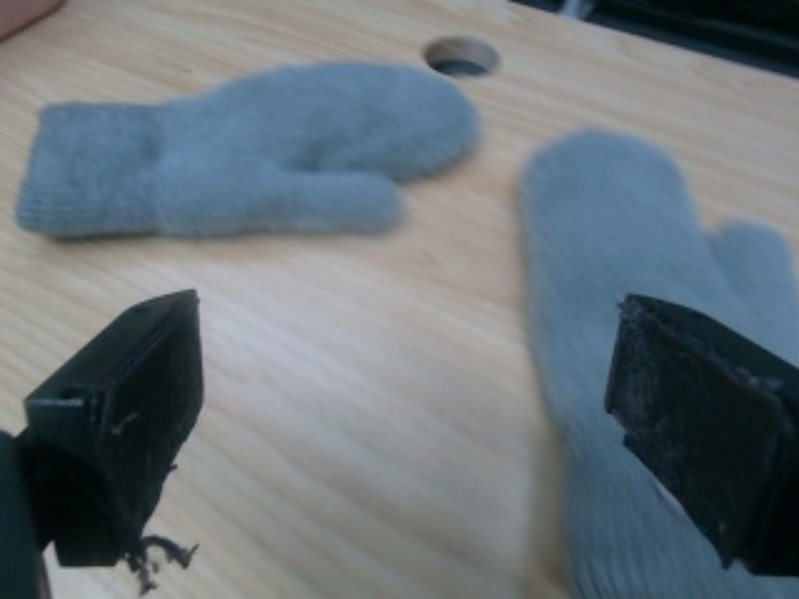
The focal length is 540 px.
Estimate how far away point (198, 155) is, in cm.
25.8
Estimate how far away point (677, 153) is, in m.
0.301
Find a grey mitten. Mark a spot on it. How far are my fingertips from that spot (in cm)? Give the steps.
Where the fingertips would meet: pixel (394, 330), depth ≈ 11.2 cm
Grey mitten: pixel (275, 155), depth ≈ 26.0 cm
Ahead = object depth − fingertip depth = 26.0 − 11.2 = 14.8 cm
Right of the fingertips ≈ -4.5 cm
Down from the fingertips ≈ -7.5 cm
Distance = √(ahead² + right² + down²) = √(14.8² + (-4.5)² + (-7.5)²) = 17.2 cm
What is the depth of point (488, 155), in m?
0.299
